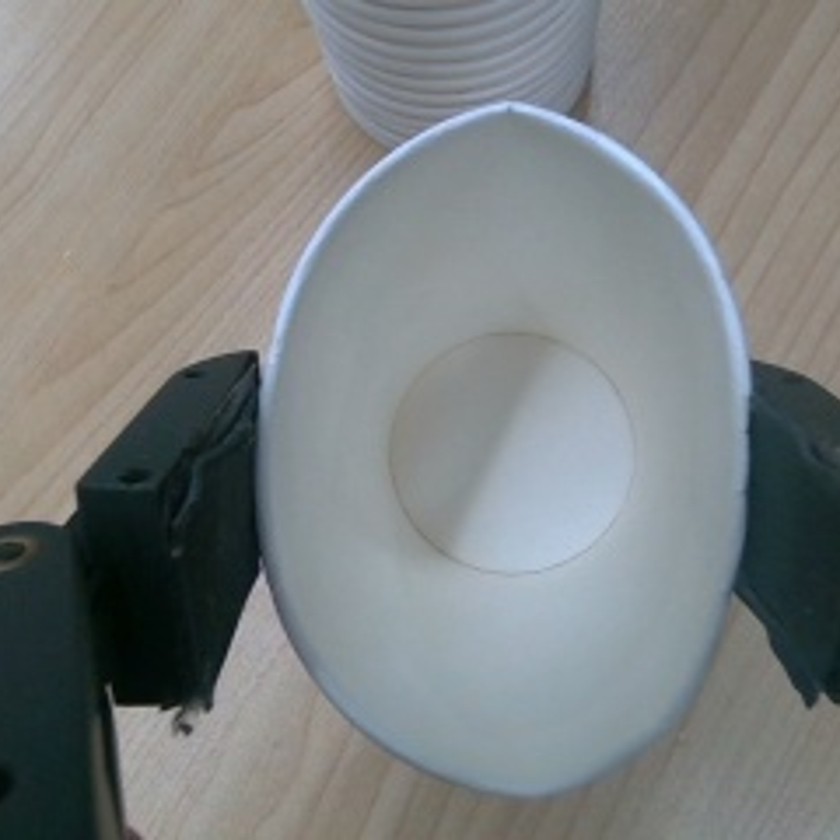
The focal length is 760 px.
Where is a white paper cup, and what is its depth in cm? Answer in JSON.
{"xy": [428, 61], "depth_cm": 16.5}
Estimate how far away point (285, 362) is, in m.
0.10
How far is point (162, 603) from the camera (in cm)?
7.6
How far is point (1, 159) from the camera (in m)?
0.22
